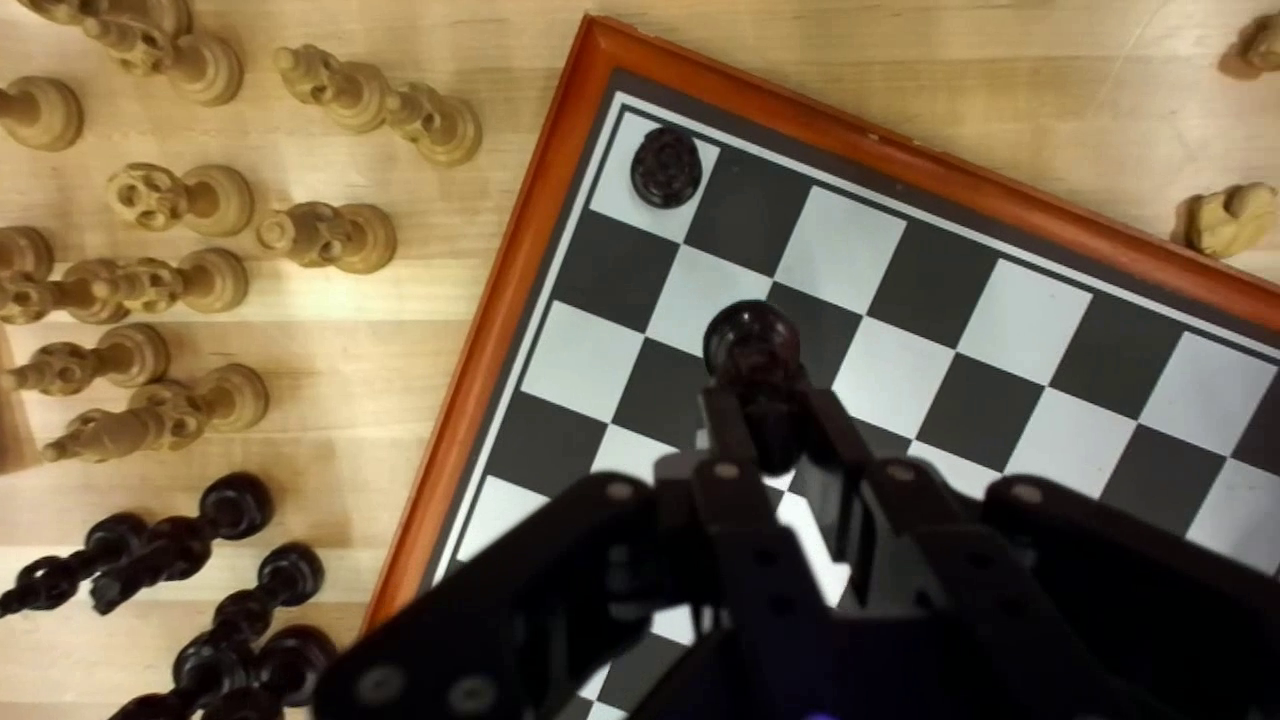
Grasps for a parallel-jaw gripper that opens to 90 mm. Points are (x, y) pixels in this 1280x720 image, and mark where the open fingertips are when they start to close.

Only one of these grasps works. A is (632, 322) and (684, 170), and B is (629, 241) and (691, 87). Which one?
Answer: B

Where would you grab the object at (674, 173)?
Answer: [[607, 174], [727, 159]]

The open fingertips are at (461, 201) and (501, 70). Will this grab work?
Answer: No

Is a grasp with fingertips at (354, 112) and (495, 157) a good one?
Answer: Yes

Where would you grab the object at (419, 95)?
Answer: [[377, 118], [476, 116]]

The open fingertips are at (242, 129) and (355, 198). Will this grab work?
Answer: No

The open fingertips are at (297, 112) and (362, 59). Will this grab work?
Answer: Yes

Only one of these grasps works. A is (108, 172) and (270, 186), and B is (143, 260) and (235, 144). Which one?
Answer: A

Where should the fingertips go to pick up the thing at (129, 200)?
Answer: [[179, 248], [184, 155]]

